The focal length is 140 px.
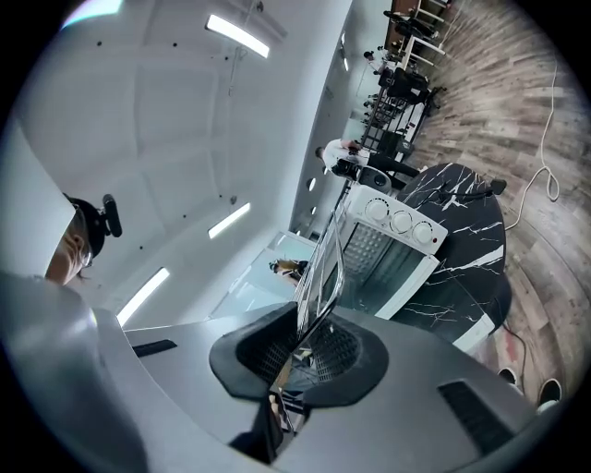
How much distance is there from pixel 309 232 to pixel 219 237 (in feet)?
9.902

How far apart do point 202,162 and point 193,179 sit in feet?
1.338

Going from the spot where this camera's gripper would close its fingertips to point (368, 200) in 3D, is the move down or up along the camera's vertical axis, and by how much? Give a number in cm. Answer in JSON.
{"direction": "up", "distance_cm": 12.7}

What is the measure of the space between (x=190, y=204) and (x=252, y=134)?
2158 millimetres

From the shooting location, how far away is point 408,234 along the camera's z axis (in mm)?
272

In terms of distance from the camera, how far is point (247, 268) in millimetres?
3380

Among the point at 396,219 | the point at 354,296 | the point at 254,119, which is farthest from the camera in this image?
the point at 254,119

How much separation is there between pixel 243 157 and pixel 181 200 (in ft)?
5.794

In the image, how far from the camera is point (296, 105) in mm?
2325

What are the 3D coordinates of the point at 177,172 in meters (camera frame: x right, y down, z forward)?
(-2.240, -1.149, 1.911)

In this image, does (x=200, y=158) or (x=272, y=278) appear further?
(x=272, y=278)

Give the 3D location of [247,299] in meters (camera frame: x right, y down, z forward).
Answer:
(-1.211, 1.432, 2.839)

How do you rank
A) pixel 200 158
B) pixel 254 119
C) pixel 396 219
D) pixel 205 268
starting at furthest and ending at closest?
pixel 205 268
pixel 254 119
pixel 200 158
pixel 396 219

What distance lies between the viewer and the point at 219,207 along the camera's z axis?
3.227m

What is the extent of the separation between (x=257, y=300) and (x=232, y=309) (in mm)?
577

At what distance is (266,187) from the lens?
3.810 m

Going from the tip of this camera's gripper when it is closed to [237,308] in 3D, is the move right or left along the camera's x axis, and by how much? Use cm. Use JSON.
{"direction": "left", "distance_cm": 137.2}

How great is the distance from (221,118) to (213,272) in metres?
3.523

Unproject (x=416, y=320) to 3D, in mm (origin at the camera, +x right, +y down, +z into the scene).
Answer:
(284, 208, 253)

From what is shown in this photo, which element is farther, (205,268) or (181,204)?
(205,268)

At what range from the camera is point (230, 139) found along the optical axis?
8.224 feet

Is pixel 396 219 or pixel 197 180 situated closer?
pixel 396 219

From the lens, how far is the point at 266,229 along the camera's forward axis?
456.8cm

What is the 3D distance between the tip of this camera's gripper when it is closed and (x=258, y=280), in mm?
3412

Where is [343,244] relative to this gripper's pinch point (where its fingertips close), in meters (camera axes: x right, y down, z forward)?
(0.111, -0.032, 0.225)

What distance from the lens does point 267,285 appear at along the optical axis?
313.8 cm

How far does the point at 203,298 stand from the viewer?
2.618m
